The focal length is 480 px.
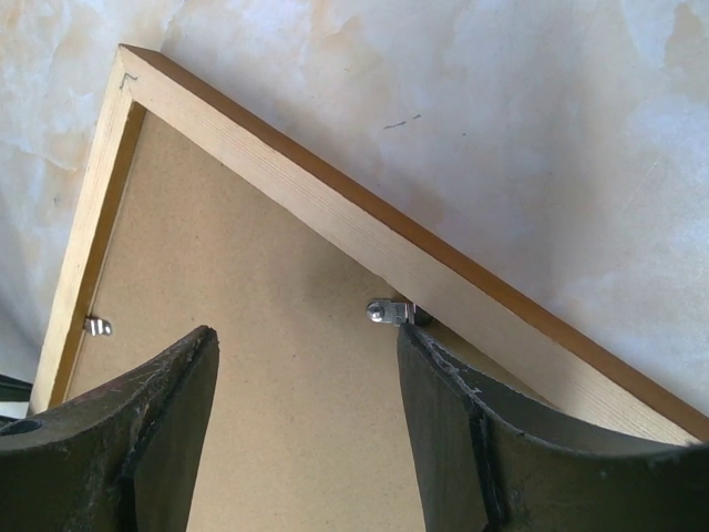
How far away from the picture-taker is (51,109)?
0.729ft

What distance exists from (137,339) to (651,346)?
0.655 ft

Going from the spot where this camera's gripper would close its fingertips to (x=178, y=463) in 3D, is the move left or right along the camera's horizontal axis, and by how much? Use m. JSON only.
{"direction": "left", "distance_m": 0.025}

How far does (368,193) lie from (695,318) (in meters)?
0.096

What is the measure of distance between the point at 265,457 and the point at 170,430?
0.372ft

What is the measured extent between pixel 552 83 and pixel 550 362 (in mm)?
75

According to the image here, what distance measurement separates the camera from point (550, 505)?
0.188 feet

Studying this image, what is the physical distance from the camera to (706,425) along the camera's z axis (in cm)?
12.9

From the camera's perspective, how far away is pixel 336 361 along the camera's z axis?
0.576ft

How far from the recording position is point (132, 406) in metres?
0.082

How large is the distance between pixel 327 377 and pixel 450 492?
0.287 ft

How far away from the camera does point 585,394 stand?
127 mm

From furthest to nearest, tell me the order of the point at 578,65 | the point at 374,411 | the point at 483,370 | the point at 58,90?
the point at 58,90 > the point at 374,411 > the point at 483,370 > the point at 578,65

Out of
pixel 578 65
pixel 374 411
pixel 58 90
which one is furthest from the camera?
pixel 58 90

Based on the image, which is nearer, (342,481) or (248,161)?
(248,161)

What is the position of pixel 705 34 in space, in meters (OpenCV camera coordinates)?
(0.082, -0.054, 0.117)

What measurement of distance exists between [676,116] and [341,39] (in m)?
0.096

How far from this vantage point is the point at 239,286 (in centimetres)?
18.7

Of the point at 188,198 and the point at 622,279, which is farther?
the point at 188,198

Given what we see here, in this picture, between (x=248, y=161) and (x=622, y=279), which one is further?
(x=248, y=161)

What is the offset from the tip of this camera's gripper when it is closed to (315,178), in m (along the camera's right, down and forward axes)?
(0.002, -0.048, -0.001)

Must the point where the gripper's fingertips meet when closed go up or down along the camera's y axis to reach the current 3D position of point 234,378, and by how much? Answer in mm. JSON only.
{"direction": "down", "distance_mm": 26}

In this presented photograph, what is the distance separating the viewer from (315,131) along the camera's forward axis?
0.542 ft

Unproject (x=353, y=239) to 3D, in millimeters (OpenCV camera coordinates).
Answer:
(0, -8, 146)

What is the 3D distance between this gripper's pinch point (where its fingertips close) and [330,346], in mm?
29

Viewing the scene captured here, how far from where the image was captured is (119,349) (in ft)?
0.734

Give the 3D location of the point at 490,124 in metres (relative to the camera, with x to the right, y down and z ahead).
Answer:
(0.039, -0.041, 0.141)
